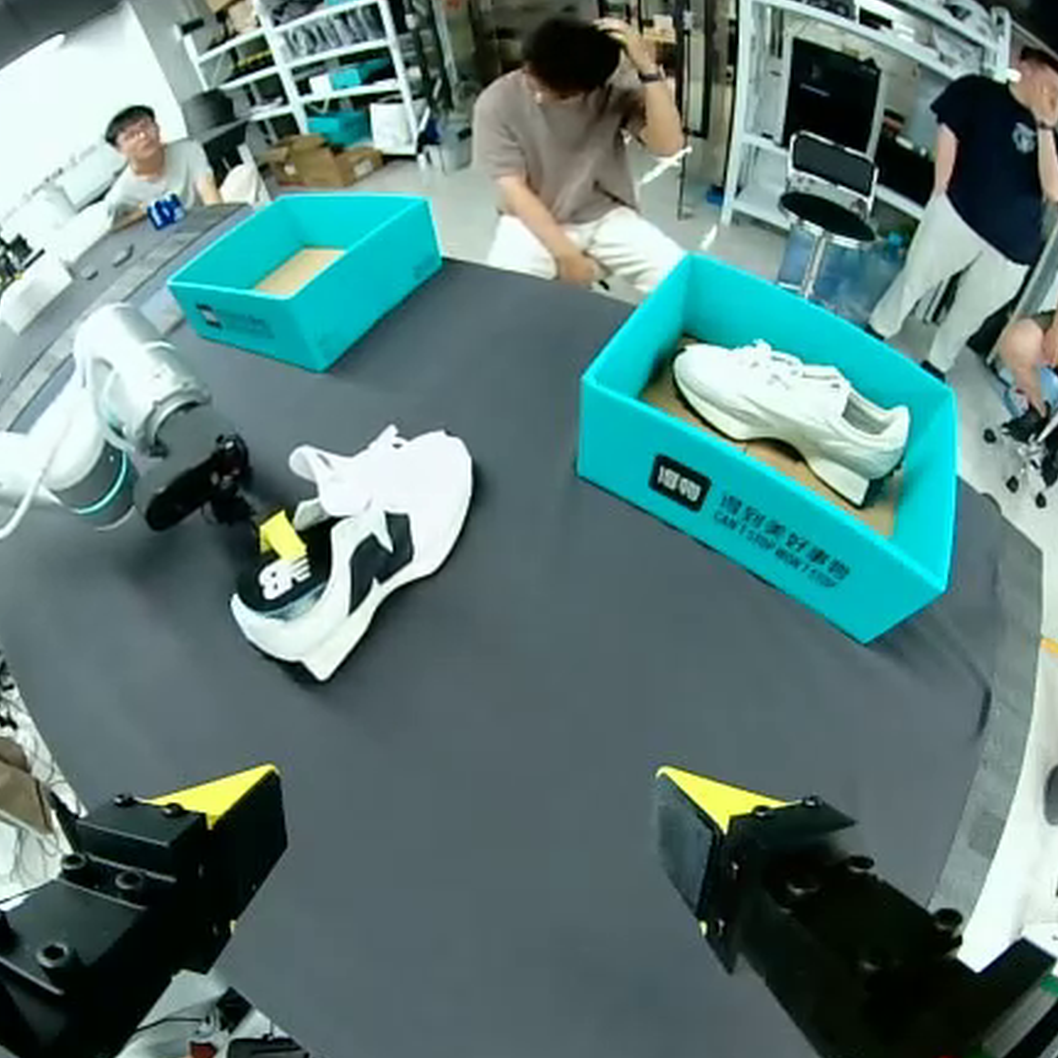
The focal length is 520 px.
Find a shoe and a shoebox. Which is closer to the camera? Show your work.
Shoe: pixel (379, 526), depth ~ 45.7 cm
Shoebox: pixel (870, 563), depth ~ 34.0 cm
Comparison: 34.0 < 45.7
Closer: shoebox
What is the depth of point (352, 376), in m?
0.657
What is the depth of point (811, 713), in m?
0.403
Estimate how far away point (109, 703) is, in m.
0.514
